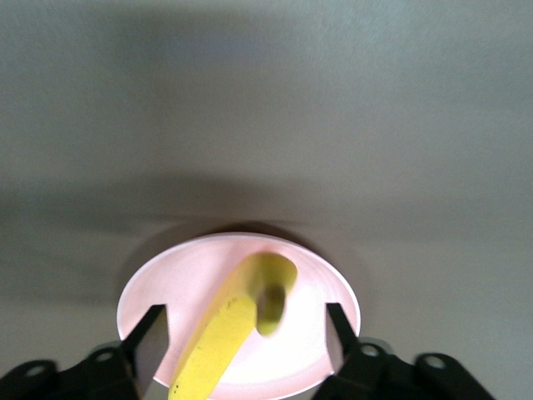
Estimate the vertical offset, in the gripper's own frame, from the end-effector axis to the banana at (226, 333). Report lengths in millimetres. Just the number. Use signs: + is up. -40
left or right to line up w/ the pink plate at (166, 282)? left
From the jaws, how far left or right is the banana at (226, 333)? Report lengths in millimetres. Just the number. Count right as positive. -18
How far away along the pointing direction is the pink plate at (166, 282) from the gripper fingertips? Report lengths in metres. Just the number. 0.091
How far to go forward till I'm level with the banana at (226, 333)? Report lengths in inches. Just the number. 2.3
